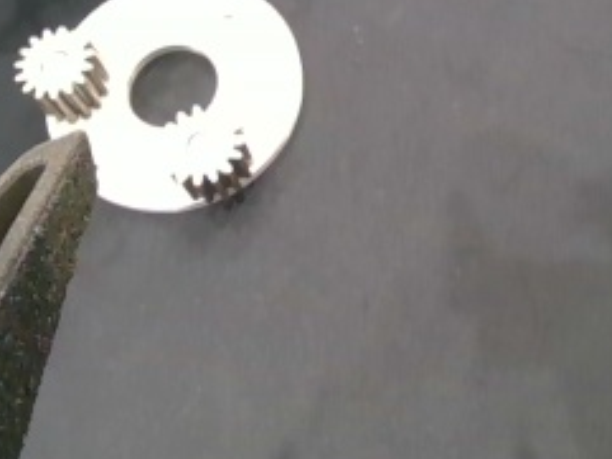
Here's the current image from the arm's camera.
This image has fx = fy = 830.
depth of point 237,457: 15.0 inches
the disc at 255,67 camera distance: 17.0 inches
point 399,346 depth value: 15.2 inches
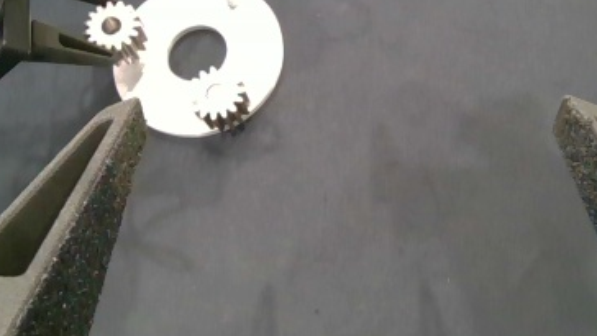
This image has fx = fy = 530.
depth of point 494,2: 16.2 inches
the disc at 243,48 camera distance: 16.4 inches
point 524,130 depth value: 15.1 inches
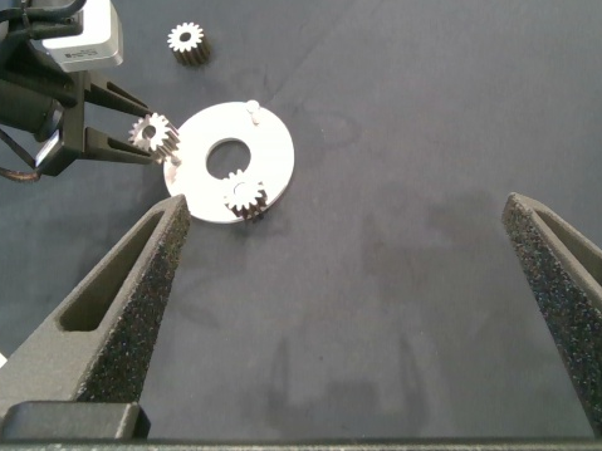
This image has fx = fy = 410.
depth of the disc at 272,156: 16.5 inches
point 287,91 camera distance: 17.9 inches
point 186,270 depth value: 15.7 inches
